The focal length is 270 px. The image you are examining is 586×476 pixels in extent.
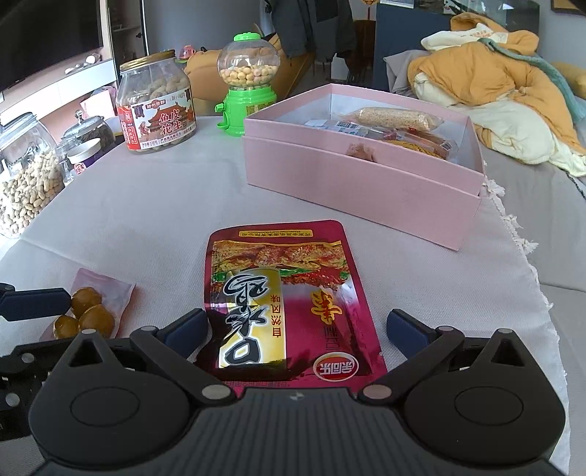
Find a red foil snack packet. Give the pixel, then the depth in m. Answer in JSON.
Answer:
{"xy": [289, 300], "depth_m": 0.142}

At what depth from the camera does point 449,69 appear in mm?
650

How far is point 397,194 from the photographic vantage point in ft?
0.60

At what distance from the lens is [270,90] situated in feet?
1.09

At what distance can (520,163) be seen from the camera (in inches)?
18.56

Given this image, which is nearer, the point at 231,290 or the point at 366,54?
the point at 231,290

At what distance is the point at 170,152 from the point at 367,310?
12.60 inches

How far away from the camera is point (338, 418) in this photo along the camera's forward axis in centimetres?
4.7

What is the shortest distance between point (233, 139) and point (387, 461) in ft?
1.22

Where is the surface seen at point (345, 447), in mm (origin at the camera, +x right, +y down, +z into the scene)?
(9, 36, 39)

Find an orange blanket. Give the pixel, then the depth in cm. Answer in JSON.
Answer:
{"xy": [494, 73], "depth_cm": 55.3}

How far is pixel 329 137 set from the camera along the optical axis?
186 millimetres

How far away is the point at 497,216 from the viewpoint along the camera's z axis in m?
0.22

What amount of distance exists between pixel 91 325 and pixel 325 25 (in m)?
1.42

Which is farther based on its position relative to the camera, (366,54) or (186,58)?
(186,58)

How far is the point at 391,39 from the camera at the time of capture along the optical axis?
1.03m

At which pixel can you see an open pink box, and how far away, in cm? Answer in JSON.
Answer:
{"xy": [366, 172], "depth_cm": 18.6}

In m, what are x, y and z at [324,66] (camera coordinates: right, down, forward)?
(0.380, -2.519, 3.182)

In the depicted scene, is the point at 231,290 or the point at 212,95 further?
the point at 212,95

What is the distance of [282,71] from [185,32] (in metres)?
2.28
